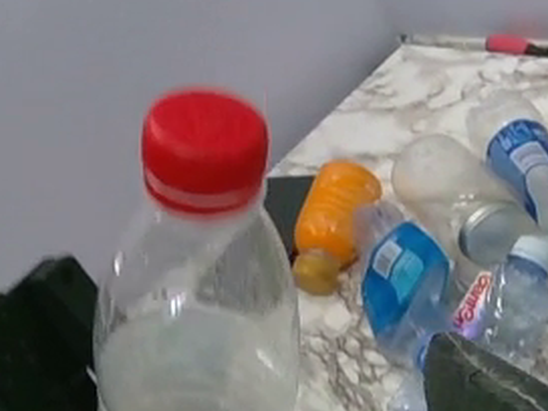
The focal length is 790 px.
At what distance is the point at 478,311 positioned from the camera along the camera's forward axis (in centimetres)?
57.7

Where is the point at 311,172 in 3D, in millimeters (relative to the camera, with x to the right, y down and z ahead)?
(39, -35, 876)

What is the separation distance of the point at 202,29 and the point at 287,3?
0.117 m

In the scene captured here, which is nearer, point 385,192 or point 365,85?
point 385,192

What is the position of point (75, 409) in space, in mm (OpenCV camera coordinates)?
(-86, 88, 331)

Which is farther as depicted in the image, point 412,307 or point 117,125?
point 117,125

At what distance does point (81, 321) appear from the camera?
325mm

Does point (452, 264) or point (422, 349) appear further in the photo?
point (452, 264)

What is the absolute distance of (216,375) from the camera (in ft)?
0.740

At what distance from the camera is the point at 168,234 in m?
0.210

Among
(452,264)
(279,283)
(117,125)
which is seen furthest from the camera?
(117,125)

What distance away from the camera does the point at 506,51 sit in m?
0.864

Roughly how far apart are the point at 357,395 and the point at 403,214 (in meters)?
0.194

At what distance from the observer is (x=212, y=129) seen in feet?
0.642

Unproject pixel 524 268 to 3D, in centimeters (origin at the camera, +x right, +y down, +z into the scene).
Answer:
(17.8, 4.6, 57.4)

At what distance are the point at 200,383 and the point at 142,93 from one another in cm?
67.1

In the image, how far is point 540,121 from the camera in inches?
26.66

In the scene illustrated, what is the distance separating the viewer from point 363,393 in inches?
23.86

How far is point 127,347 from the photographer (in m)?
0.227

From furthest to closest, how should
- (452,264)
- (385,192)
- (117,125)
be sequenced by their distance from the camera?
(117,125) → (385,192) → (452,264)

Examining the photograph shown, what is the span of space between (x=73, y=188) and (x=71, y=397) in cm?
53.4

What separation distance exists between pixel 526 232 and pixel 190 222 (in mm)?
456

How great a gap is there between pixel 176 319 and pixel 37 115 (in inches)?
24.99
